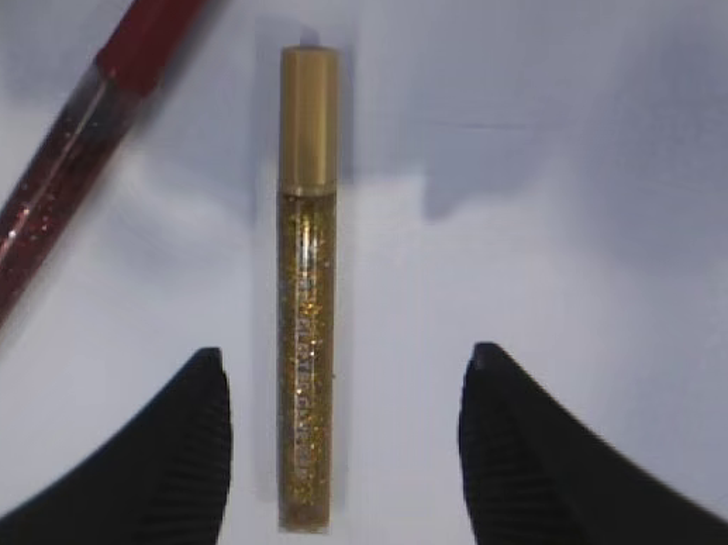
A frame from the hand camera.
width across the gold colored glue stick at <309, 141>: 0.013 metres
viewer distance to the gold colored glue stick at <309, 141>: 0.154 metres
